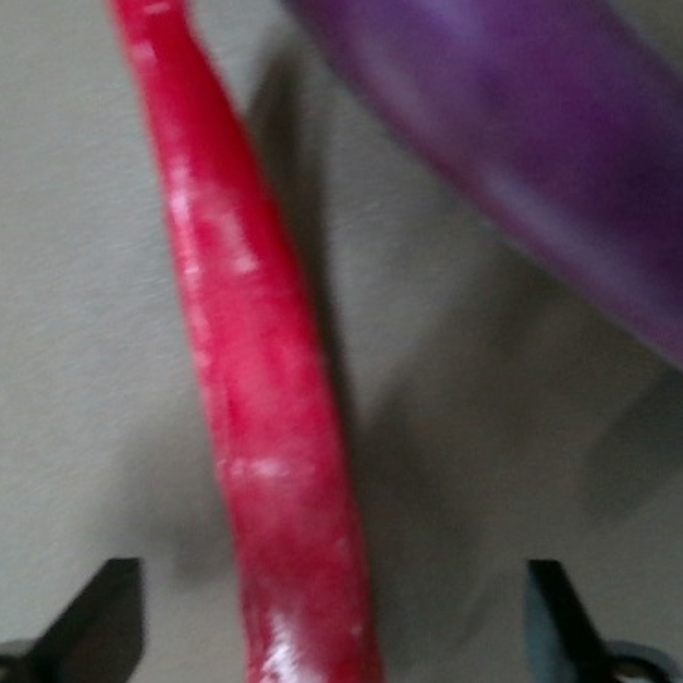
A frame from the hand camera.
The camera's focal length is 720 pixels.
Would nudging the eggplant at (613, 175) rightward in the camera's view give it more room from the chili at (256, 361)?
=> yes
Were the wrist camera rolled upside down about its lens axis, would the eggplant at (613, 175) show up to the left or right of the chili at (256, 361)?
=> left
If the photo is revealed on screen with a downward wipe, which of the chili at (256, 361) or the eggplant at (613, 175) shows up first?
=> the eggplant
